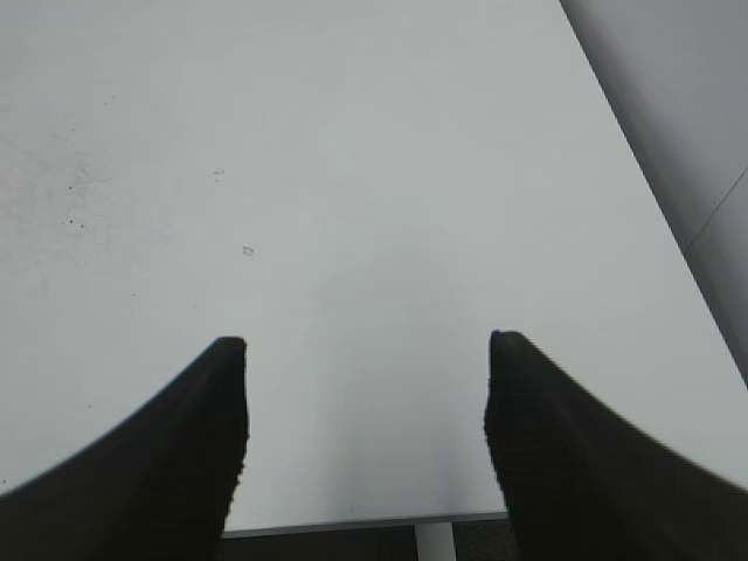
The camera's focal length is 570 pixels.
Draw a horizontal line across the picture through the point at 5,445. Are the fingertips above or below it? above
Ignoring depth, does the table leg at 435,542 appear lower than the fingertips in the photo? yes
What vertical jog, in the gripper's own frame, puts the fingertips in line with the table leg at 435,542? down: 0.214m
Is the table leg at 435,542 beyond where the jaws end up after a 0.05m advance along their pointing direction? yes
